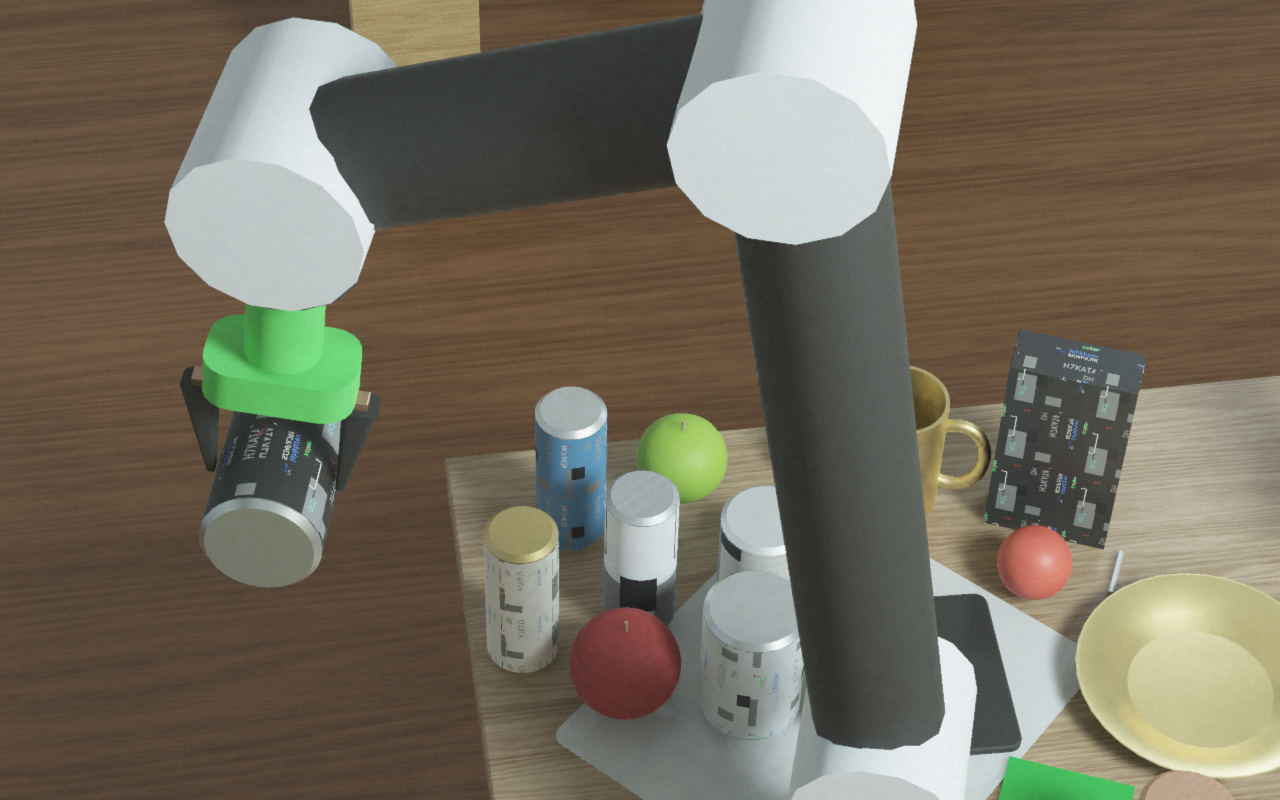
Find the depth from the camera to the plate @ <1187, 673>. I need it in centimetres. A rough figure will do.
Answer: around 199 cm
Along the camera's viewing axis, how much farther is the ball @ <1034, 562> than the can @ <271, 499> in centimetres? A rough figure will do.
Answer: around 42 cm
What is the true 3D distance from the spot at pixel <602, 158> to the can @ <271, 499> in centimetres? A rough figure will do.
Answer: around 35 cm
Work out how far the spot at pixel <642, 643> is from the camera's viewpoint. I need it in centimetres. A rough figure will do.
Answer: around 191 cm
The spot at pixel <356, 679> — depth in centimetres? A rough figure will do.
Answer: around 275 cm
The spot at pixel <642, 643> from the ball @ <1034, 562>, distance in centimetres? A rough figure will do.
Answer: around 31 cm
